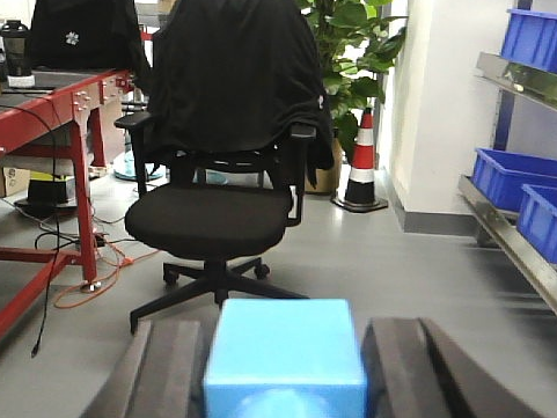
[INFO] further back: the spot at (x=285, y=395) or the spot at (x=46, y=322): The spot at (x=46, y=322)
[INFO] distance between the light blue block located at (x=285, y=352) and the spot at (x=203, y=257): 1.61 m
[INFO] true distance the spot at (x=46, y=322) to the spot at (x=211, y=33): 1.13 m
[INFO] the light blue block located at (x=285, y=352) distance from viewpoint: 0.10 m
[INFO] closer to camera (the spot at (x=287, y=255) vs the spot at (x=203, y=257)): The spot at (x=203, y=257)
